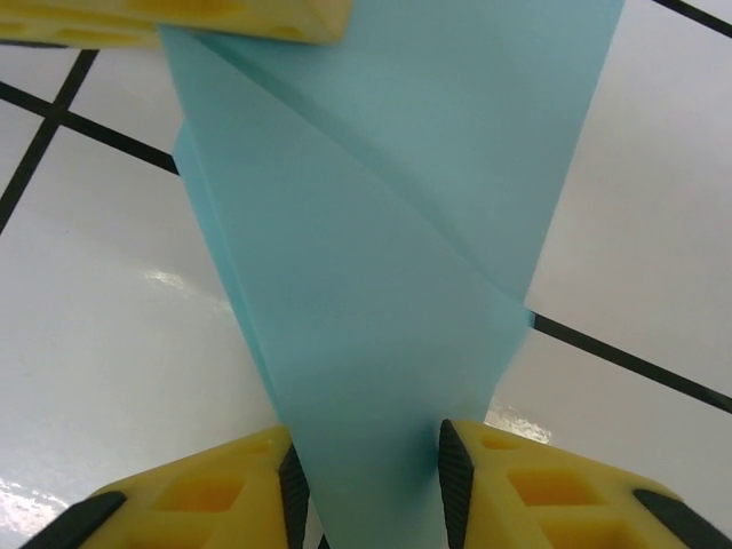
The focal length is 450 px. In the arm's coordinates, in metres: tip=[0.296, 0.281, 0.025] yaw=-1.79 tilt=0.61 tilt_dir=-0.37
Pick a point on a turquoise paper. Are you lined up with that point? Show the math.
Turquoise paper: at (374, 177)
Spot straight below the gripper: (370, 434)
Gap right in the picture: about 0.003 m
Gap up in the picture: about 0.062 m
Picture right, in the arm's axes = (cos(yaw), sin(yaw)) = (cos(-1.79), sin(-1.79)) = (-0.217, -0.976)
Picture up, in the arm's axes = (-sin(yaw), cos(yaw)) = (0.976, -0.217)
Move = gap right * picture right + gap up * picture up = 0.003 * (-0.217, -0.976) + 0.062 * (0.976, -0.217) = (0.060, -0.016) m
New position = tip + move = (0.296, 0.281) + (0.060, -0.016) = (0.356, 0.265) m
Distance to move = sqrt(0.060^2 + (-0.016)^2) = 0.062 m
Lined up (within 0.02 m)? 0.062 >= 0.02, so no
